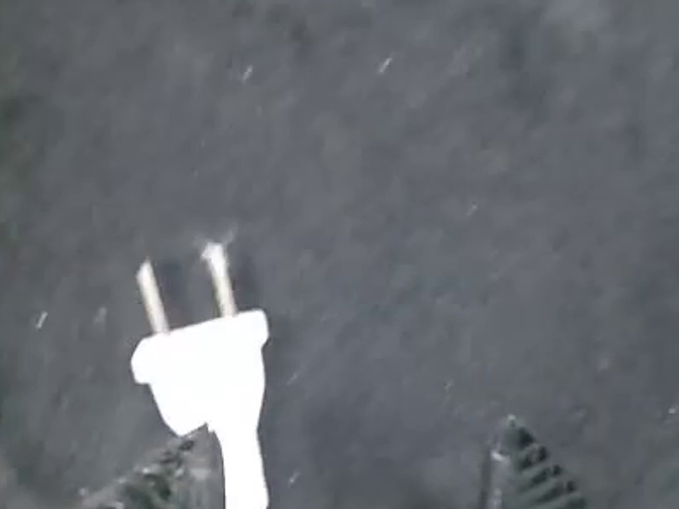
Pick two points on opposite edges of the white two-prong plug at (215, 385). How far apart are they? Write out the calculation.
True size ≈ 2.1 cm
Endpoints: (151, 386), (263, 385)
Apparent size = sqrt((263 - 151)^2 + (386 - 385)^2) = 112 px
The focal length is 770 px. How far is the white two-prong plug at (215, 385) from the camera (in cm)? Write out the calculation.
Distance from the camera = focal length * true size / apparent size = 770 * 2.1 / 112 = 14.4 cm
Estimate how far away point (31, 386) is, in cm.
14.4
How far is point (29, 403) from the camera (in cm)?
14.5
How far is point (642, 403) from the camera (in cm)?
16.3
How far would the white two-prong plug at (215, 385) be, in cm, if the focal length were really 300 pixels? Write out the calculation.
Distance from the camera = focal length * true size / apparent size = 300 * 2.1 / 112 = 5.6 cm
